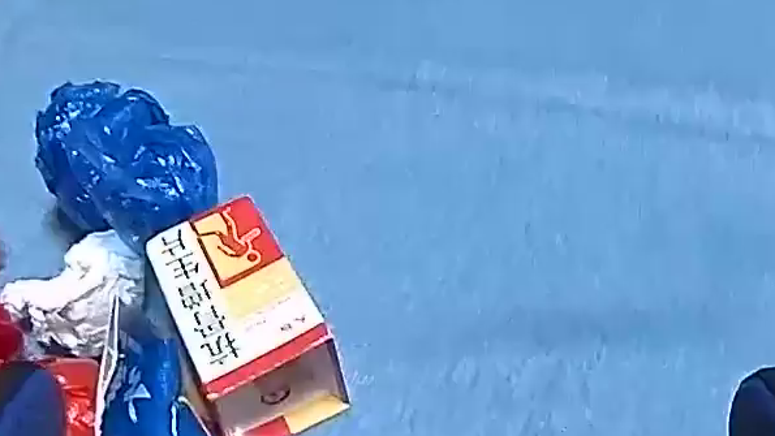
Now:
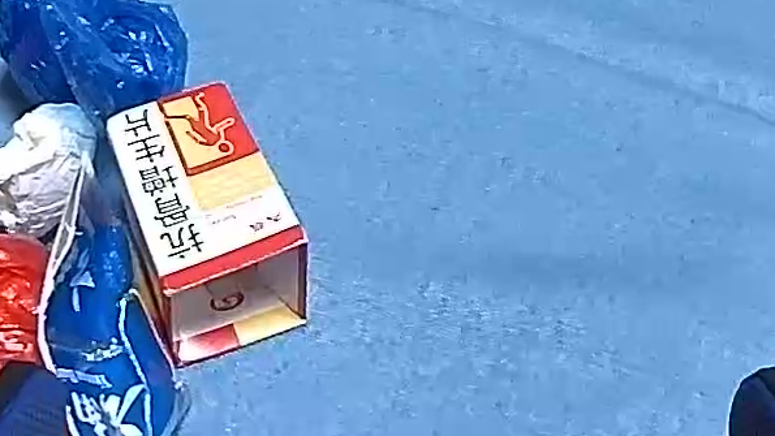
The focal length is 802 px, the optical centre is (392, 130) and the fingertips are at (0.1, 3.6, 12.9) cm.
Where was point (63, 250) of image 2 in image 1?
[110, 369]
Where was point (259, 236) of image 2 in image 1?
[289, 336]
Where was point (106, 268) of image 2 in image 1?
[161, 379]
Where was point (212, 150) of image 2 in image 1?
[241, 261]
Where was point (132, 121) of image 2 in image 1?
[167, 242]
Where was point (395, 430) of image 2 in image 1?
out of view
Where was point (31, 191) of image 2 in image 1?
[87, 315]
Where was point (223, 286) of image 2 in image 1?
[268, 383]
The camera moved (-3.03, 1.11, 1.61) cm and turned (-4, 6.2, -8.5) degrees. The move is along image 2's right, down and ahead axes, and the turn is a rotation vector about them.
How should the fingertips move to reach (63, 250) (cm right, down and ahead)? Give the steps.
Same point in image 1: (110, 369)
Lens distortion: noticeable, but triangulation still works here
Without the rotation = (110, 369) rotated by (4, -6.2, 8.5) degrees = (-16, 267)
Disparity in x = -16 - 63 = -79 px
Pixels from centre = -16 - 392 = -408 px
Depth = (focal length * move right - pixels from centre * move ahead) / disparity = (802 * (-3.03) - (-408) * 1.61) / (-79) = (-2430.06 - (-656.88)) / (-79) = -1773.18 / (-79) = 22.4 cm
Right of the camera ≈ -9.9 cm
Down from the camera ≈ 3.6 cm
Offset = (right, down, depth) - fingertips = (-9.9, 3.6, 22.4) - (0.1, 3.6, 12.9) = (-10.0, 0.0, 9.5) cm
Between the fingers? no
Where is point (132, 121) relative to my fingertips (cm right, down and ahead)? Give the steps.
Same point in image 1: (167, 242)
Lens distortion: small
Without the rotation = (167, 242) rotated by (4, -6.2, 8.5) degrees = (61, 147)
Disparity in x = 61 - 132 = -71 px
Pixels from centre = 61 - 392 = -331 px
Depth = (focal length * move right - pixels from centre * move ahead) / disparity = (802 * (-3.03) - (-331) * 1.61) / (-71) = (-2430.06 - (-532.91)) / (-71) = -1897.15 / (-71) = 26.7 cm
Right of the camera ≈ -9.0 cm
Down from the camera ≈ -0.3 cm
Offset = (right, down, depth) - fingertips = (-9.0, -0.3, 26.7) - (0.1, 3.6, 12.9) = (-9.1, -3.9, 13.8) cm
Between the fingers? no
